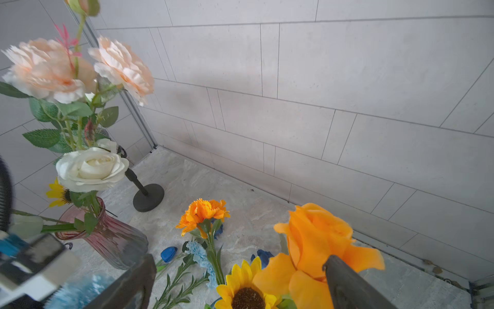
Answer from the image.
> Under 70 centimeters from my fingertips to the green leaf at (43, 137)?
yes
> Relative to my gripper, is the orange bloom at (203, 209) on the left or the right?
left
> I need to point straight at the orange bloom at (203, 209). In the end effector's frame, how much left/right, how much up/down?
left by 5.5 centimeters, down by 7.9 centimeters
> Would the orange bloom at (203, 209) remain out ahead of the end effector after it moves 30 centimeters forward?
no
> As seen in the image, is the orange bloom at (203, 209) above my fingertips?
yes
